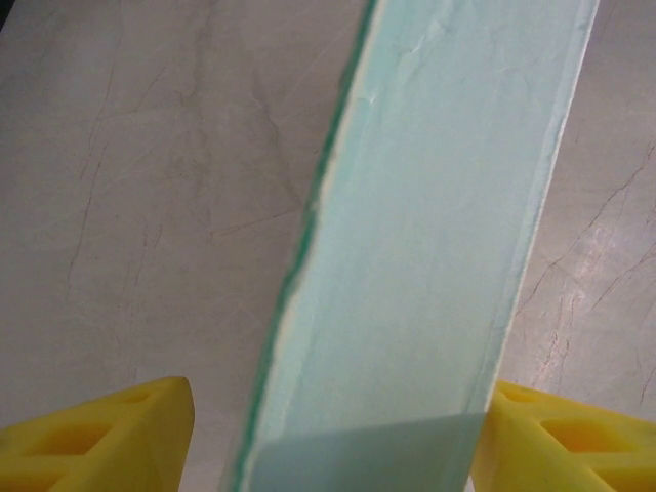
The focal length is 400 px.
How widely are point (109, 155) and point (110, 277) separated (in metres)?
0.056

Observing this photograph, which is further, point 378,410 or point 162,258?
point 162,258

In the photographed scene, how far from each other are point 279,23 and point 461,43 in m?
0.140

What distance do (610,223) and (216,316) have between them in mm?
173

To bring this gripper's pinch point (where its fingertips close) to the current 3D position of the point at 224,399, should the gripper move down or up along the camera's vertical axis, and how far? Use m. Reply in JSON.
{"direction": "down", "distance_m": 0.032}

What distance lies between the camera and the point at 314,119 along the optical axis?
17.8cm

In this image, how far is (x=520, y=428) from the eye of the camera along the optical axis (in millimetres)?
67

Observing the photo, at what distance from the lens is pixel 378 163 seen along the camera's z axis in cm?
6.5

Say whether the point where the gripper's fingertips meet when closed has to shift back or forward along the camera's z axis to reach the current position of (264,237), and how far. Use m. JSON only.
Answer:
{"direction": "forward", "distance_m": 0.085}

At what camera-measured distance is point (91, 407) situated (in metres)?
0.075

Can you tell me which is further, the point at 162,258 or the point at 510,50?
the point at 162,258

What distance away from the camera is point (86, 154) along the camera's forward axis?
0.607ft

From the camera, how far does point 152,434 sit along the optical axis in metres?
0.073

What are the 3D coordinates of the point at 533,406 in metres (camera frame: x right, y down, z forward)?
(0.039, 0.029, 0.074)

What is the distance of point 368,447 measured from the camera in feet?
0.210

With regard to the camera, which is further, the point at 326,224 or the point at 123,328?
the point at 123,328

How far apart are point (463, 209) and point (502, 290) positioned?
0.016 meters

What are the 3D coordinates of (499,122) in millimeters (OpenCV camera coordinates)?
(30, -21, 68)

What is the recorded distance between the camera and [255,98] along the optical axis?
18.1cm

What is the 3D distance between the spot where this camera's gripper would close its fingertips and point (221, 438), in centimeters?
10.6

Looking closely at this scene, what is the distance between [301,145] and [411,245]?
0.124 meters

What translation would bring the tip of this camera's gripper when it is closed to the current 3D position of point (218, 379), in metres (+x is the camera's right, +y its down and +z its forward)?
(-0.046, 0.023, 0.084)

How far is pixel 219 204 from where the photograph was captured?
0.180 m

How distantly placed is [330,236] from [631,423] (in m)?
0.060

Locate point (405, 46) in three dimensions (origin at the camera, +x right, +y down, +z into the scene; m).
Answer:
(0.013, -0.032, 0.064)
